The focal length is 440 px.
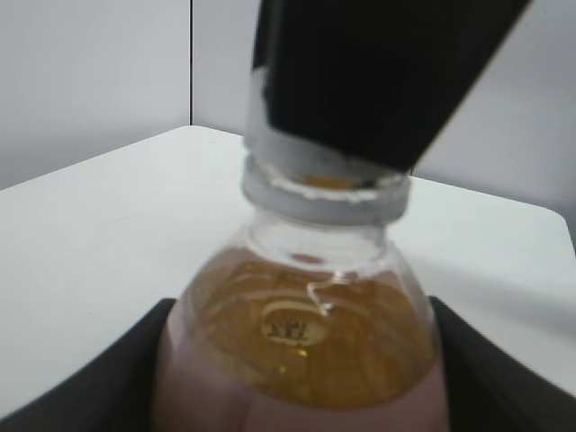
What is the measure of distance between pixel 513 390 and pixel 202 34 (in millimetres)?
707

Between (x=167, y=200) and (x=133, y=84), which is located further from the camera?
(x=133, y=84)

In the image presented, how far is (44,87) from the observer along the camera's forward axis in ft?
1.775

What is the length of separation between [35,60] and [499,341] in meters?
0.558

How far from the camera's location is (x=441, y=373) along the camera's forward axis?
0.099m

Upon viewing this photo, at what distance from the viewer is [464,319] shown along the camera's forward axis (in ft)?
1.115

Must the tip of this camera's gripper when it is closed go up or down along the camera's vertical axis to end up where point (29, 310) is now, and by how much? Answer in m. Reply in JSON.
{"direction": "down", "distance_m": 0.041}

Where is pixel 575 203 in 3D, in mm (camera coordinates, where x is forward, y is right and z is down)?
(549, 353, 3)

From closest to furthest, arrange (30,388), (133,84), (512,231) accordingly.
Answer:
(30,388)
(512,231)
(133,84)

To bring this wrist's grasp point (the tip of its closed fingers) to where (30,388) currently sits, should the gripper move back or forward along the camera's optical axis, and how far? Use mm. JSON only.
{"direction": "forward", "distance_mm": 135}

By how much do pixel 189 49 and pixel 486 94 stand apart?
1.480 ft

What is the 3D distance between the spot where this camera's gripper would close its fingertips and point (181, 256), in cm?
28.9

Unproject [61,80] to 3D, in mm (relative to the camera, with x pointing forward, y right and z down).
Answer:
(558, -283, -151)

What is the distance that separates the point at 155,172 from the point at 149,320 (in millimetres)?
478

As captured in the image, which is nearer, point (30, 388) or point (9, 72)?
point (30, 388)

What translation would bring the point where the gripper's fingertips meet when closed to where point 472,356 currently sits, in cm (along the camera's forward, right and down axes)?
(-3.2, 3.3, -0.5)

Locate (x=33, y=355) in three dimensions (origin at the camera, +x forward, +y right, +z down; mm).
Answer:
(277, -158, 95)

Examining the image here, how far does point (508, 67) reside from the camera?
52.6cm

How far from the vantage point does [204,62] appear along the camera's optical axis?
712mm

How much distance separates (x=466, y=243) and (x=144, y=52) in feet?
1.676

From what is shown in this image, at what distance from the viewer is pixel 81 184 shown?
1.657 ft

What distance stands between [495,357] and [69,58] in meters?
0.603

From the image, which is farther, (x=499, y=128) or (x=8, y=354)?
(x=499, y=128)

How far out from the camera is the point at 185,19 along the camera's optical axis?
0.694m

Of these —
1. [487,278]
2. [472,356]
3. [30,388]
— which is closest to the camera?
[472,356]

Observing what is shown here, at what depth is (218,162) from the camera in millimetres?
606

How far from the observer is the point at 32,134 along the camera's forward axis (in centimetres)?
54.7
